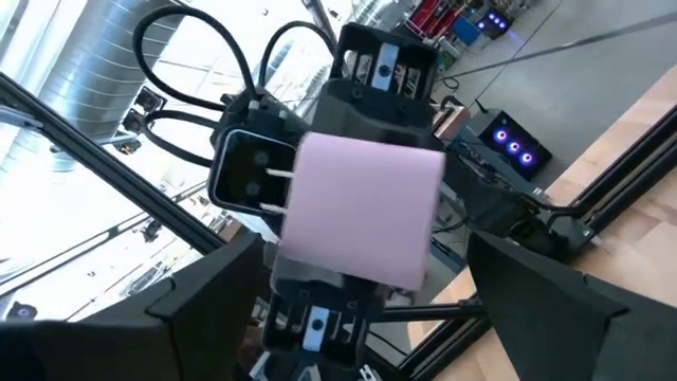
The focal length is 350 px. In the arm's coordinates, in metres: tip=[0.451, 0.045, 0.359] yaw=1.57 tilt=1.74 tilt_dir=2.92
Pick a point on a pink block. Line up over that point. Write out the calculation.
Pink block: at (361, 212)
Going straight down, the gripper lands at: (370, 247)
Error right in the image ≈ 0.007 m (as if seen from straight overhead; perspective puts the point's pixel left of the landing spot)
Error up in the image ≈ -0.006 m (as if seen from straight overhead; perspective puts the point's pixel above the landing spot)
Image right, in the arm's axes = (cos(yaw), sin(yaw)) = (cos(1.57), sin(1.57)) = (0.001, 1.000)
Image up, in the arm's axes = (-sin(yaw), cos(yaw)) = (-1.000, 0.001)
Move = error right × image right + error up × image up = 0.007 × (0.001, 1.000) + (-0.006) × (-1.000, 0.001) = (0.006, 0.007) m
Goal = tip + move = (0.451, 0.045) + (0.006, 0.007) = (0.457, 0.052) m
Distance to move = √(0.006² + 0.007²) = 0.009 m
Lined up already (within 0.02 m)? 0.009 < 0.02, so yes
